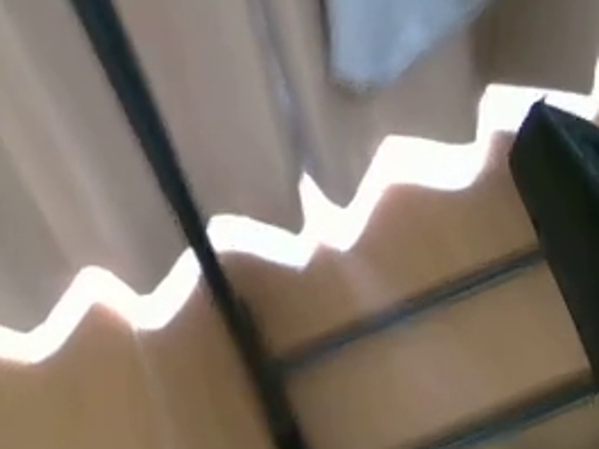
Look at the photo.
**How far is the spot at x=212, y=400 from me, looking through this camera?**
878 mm

**Where along the depth axis is the spot at x=448, y=218, counting from the camera?**
963 mm

**camera to the spot at x=112, y=143 distance pls**
748 mm

**Given the spot at x=91, y=155 and the spot at x=98, y=257, return the one farther from the camera.**
the spot at x=98, y=257

